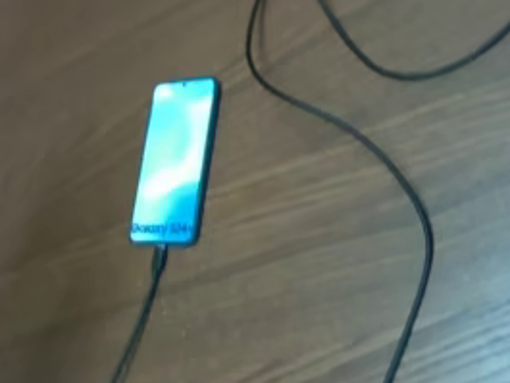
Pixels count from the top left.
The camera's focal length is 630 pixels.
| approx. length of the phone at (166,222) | 16 cm |
